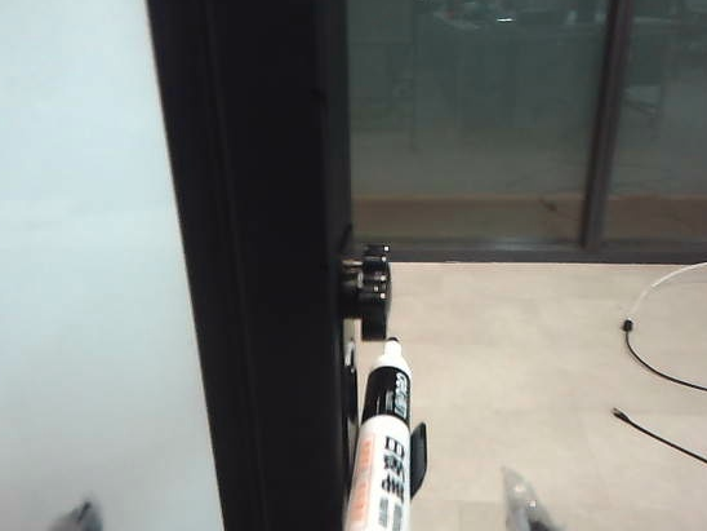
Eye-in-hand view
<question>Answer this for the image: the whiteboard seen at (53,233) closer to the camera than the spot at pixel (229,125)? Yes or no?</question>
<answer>No</answer>
